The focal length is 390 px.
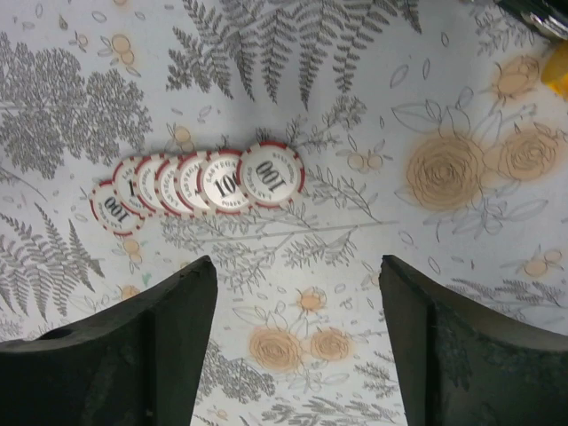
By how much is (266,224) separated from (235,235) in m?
0.023

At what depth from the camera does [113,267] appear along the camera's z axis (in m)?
0.289

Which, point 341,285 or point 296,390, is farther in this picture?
point 296,390

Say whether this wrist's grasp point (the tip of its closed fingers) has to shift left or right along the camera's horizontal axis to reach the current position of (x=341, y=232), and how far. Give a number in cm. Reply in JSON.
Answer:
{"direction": "right", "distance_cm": 3.0}

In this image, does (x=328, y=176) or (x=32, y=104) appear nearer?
(x=328, y=176)

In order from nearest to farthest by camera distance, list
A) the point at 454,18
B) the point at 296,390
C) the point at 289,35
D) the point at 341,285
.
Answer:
the point at 454,18, the point at 289,35, the point at 341,285, the point at 296,390

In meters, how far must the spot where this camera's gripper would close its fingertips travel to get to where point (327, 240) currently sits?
0.092

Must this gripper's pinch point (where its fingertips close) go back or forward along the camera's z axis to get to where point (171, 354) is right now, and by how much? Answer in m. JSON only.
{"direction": "back", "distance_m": 0.056}

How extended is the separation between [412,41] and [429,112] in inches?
1.41

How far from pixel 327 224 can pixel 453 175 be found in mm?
77

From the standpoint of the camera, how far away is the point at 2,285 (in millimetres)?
326

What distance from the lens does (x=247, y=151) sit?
220mm

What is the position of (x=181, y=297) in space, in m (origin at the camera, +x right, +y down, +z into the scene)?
(-0.027, 0.023, 0.103)

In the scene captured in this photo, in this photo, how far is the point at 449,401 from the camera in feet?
0.247

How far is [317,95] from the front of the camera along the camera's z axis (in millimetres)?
206

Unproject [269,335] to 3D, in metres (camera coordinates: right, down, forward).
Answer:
(-0.010, 0.088, 0.277)

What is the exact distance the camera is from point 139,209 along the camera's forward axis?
0.255m

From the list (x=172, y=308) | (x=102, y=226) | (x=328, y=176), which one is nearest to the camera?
(x=172, y=308)

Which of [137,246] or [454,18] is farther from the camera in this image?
[137,246]

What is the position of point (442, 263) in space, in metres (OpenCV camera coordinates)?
(0.095, 0.030, 0.225)

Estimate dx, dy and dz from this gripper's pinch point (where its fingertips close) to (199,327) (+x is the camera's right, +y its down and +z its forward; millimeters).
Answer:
(-31, 15, -31)

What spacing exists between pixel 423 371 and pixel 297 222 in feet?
0.502

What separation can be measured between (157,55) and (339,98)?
0.106 metres

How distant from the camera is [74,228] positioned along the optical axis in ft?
0.931

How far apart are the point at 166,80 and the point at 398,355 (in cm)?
19.2

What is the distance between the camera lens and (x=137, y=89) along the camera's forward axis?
23.0 centimetres

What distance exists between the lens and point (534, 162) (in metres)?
0.192
